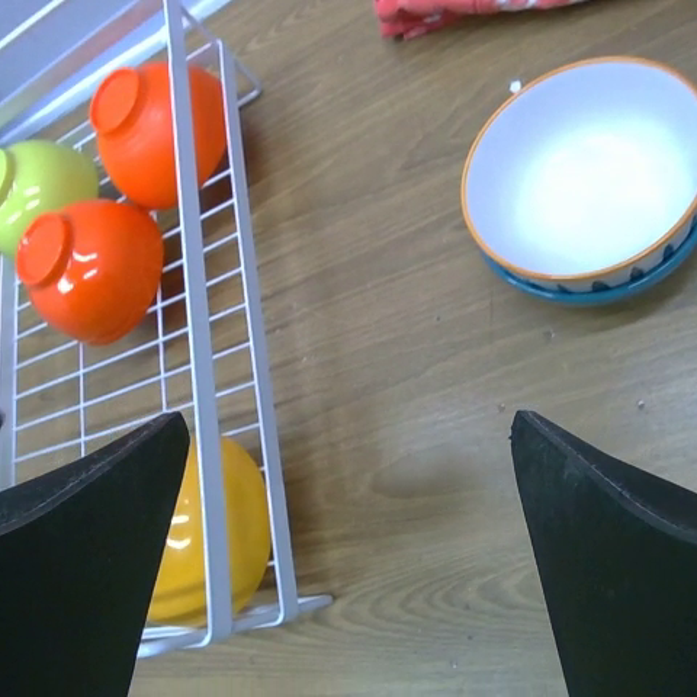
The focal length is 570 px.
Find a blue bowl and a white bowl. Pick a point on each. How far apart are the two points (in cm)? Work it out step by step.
Blue bowl: at (657, 276), depth ~ 25.4 cm
White bowl: at (587, 167), depth ~ 26.8 cm
Difference in the image plane ~ 5.9 cm
Depth difference = 26.8 - 25.4 = 1.4 cm
Distance = sqrt(difference in the image plane**2 + depth difference**2) = sqrt(5.9**2 + 1.4**2) = 6.1 cm
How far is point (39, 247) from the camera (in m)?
0.384
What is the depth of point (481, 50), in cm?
37.3
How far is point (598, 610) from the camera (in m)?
0.093
